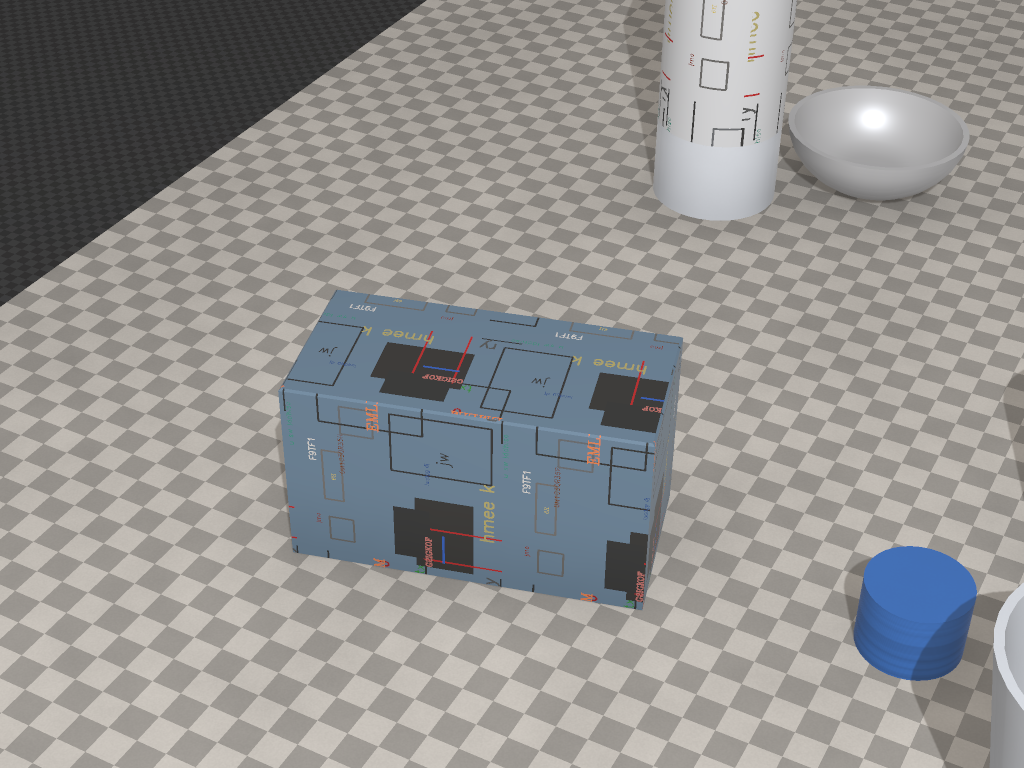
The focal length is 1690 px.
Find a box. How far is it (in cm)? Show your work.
Location: (482, 446)
Edges: (455, 578), (492, 311)
Size in the image = sqrt((492 - 455)^2 + (578 - 311)^2) = 270 px
True size ≈ 9.7 cm
Distance from the camera = focal length * true size / size in the image = 1690 * 9.7 / 270 = 60.7 cm
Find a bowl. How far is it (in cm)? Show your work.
Location: (877, 140)
Edges: (792, 143), (967, 143)
Size in the image = 967 - 792 = 175 px
True size ≈ 8.5 cm
Distance from the camera = focal length * true size / size in the image = 1690 * 8.5 / 175 = 82.1 cm
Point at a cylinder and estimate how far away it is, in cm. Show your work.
Location: (914, 613)
Edges: (901, 678), (927, 548)
Size in the image = sqrt((927 - 901)^2 + (678 - 548)^2) = 133 px
True size ≈ 4.6 cm
Distance from the camera = focal length * true size / size in the image = 1690 * 4.6 / 133 = 58.5 cm
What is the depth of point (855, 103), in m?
0.867
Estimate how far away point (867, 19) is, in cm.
100.2
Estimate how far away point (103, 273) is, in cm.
77.4
